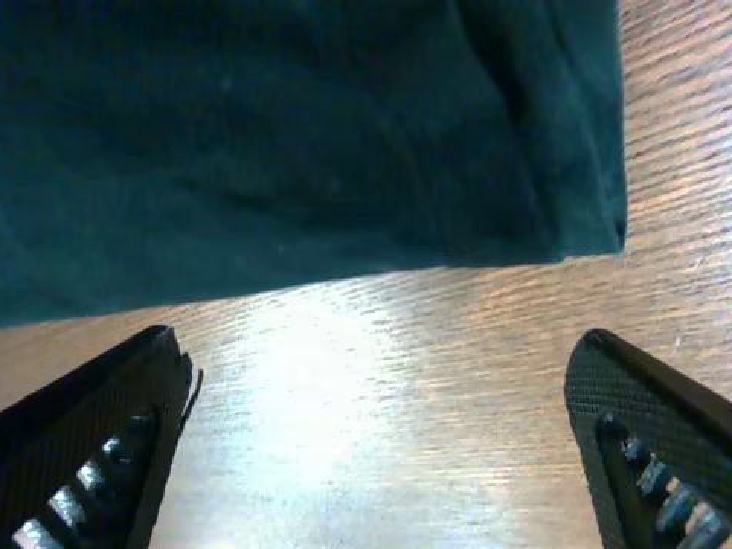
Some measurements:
Operator: What's the camera's distance to the surface at 595,48? Tell me briefly.
Robot: 87 millimetres from the camera.
Operator: How far is the surface at 40,481 from where the picture was taken? Tell me briefly.
Robot: That's 63 millimetres.
Operator: Please report the distance between the lens and the surface at 699,32. Tell me briefly.
Robot: I'd say 82 millimetres.
Operator: Where along the depth axis is the surface at 569,296, counting from the camera? Tell me briefly.
Robot: About 119 millimetres.
